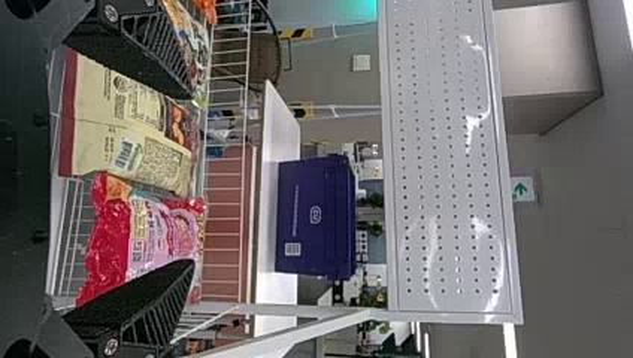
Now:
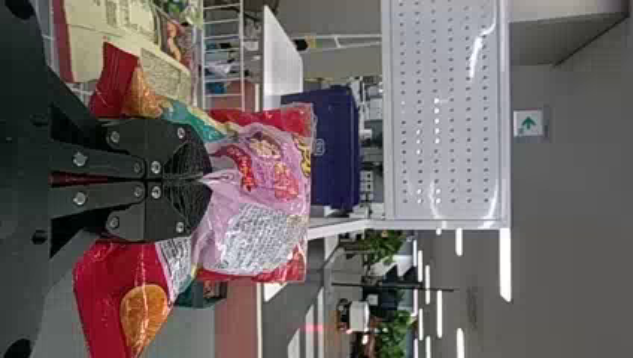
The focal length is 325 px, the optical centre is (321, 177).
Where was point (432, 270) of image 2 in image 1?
[431, 342]
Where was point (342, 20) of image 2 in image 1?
[339, 91]
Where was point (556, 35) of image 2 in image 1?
[539, 109]
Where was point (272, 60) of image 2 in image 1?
[271, 129]
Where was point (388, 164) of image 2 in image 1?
[390, 250]
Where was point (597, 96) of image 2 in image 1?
[585, 166]
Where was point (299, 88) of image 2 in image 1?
[296, 156]
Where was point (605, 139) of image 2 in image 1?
[598, 208]
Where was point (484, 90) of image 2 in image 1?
[484, 177]
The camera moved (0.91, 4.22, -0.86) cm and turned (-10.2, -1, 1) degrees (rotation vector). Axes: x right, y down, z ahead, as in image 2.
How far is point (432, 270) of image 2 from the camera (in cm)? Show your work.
In image 1: (431, 342)
Lens distortion: small
Without the rotation = (431, 342) rotated by (10.2, 1, -1) degrees = (432, 274)
Disparity in y = 274 - 270 = 4 px, too small to triangulate
Estimated depth ≈ 688.6 cm
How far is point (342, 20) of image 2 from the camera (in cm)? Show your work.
In image 1: (339, 91)
Lens distortion: small
Without the rotation = (339, 91) rotated by (10.2, 1, -1) degrees = (344, 25)
Disparity in y = 25 - 20 = 5 px, too small to triangulate
Estimated depth ≈ 223.8 cm
